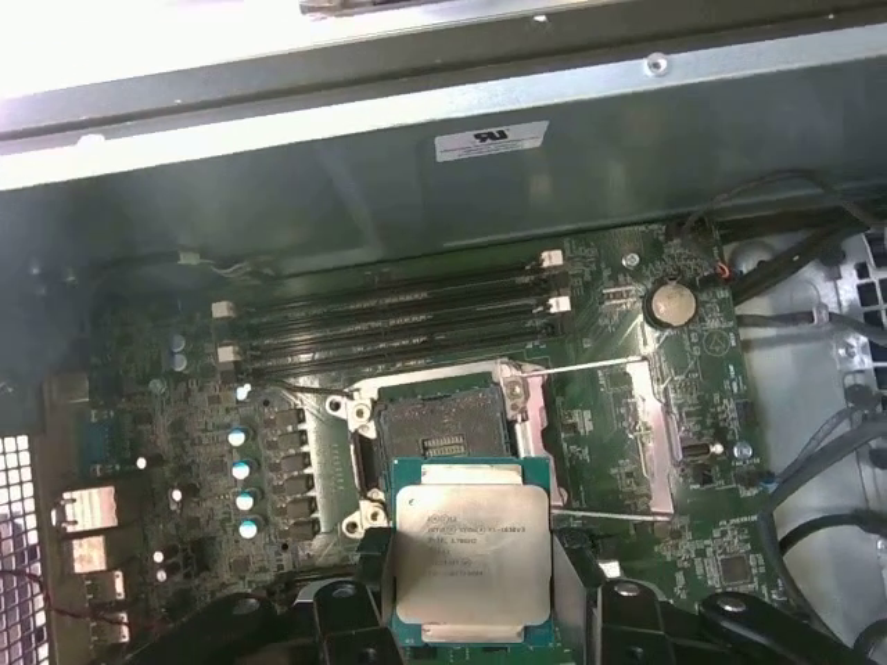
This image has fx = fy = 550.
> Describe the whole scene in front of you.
I'm looking into an open metal computer case with a green motherboard inside. The board has an open processor socket, a row of dark memory slots, a round coin battery and many small components, with black cables off to the right. My black gripper is at the bottom of the view, with a processor between its fingers.
> Along the viewing direction, how far away is the object seen at x=652, y=441? Report lengths in meters. Tell me briefly.
I'd say 0.250 m.
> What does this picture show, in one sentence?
It shows your view of a black gripper with a processor near an open socket on a green motherboard inside a metal computer case.
> I'm about to grab the coin battery seen at x=668, y=299. How wide is it? Report lengths in meters. Tell me briefly.
My estimate is 0.024 m.
> i need the depth for the coin battery seen at x=668, y=299
Report lengths in meters. Tell me briefly.
The depth is 0.250 m.
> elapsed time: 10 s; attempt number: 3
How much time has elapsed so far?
10 seconds have elapsed.
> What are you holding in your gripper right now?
I'm holding a computer processor with a silver metal lid.
